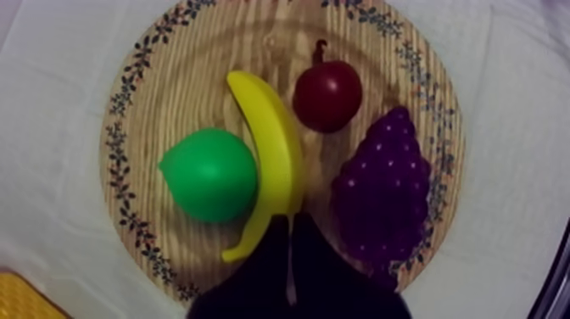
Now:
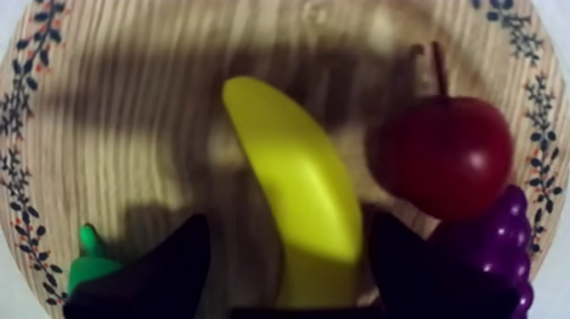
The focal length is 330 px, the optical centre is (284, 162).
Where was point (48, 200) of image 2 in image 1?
[135, 150]
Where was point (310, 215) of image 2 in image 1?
[263, 116]
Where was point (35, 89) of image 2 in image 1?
[134, 90]
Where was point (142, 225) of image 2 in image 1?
hidden
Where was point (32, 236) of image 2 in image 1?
[120, 174]
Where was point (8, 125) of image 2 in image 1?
[115, 109]
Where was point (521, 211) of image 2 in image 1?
[405, 117]
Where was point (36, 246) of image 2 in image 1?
[122, 181]
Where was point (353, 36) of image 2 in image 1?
[288, 49]
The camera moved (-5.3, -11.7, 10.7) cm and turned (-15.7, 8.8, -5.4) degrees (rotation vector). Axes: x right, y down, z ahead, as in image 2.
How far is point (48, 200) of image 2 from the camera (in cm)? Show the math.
In image 1: (135, 150)
Lens distortion: too large to triangulate
Depth by eye ≈ 13.4 cm
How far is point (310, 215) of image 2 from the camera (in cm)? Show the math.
In image 1: (263, 116)
Lens distortion: small
Without the rotation = (263, 116) rotated by (15.7, -8.8, 5.4) degrees = (217, 11)
Parallax in y = 11 − 215 = -204 px
Pixels from centre = 11 − 162 = -151 px
Depth = (focal length × move down − pixels from centre × move ahead) / parallax = (330 × (-11.7) − (-151) × 10.7) / (-204) = (-3861 − (-1615.7)) / (-204) = -2245.3 / (-204) = 11.0 cm
